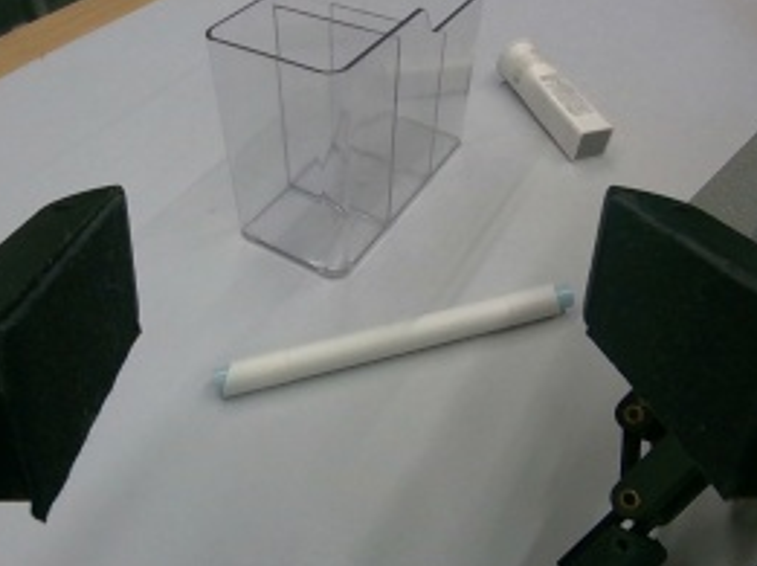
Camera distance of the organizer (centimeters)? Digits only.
22.2
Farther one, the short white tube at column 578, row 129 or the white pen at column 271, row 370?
short white tube
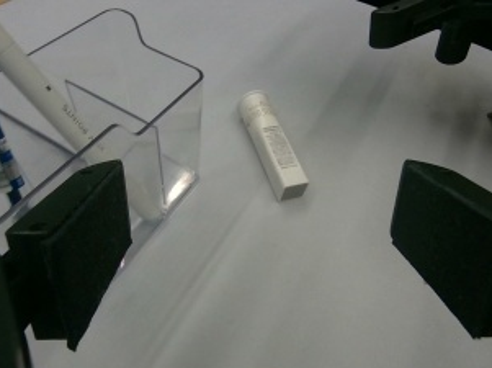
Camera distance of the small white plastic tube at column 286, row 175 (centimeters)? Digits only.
23.9
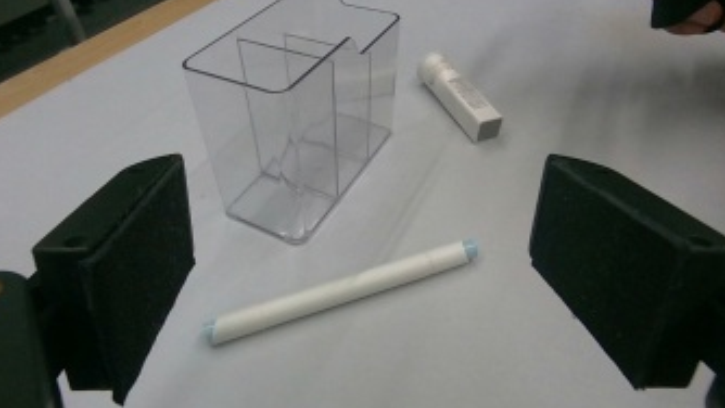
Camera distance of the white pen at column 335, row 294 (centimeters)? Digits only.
24.0
